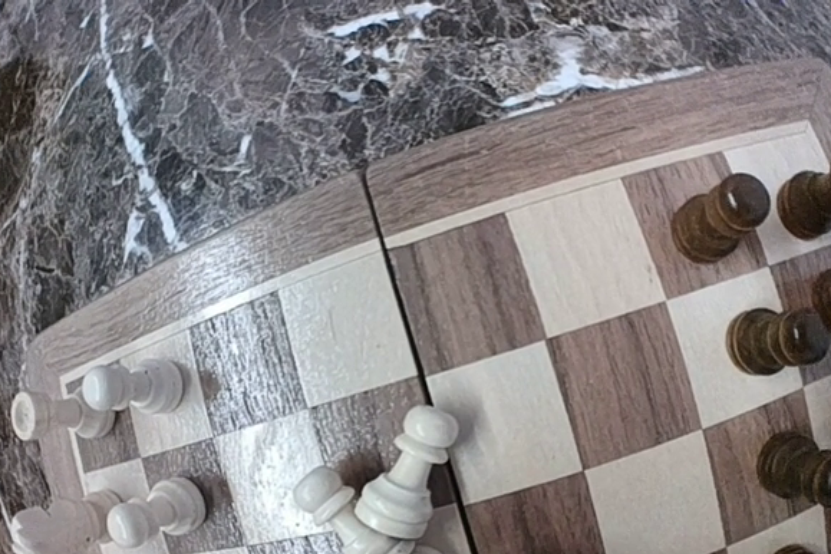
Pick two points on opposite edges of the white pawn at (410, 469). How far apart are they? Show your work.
True size ~ 2.8 cm
Edges: (383, 533), (437, 411)
Apparent size = sqrt((437 - 383)**2 + (533 - 411)**2) = 133 px
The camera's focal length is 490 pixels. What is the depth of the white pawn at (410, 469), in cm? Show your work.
Distance from the camera = focal length * true size / apparent size = 490 * 2.8 / 133 = 10.3 cm
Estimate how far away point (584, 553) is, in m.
0.102
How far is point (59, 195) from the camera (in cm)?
17.4
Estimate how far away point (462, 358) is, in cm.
11.0
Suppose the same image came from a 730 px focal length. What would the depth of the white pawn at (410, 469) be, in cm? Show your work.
Distance from the camera = focal length * true size / apparent size = 730 * 2.8 / 133 = 15.4 cm
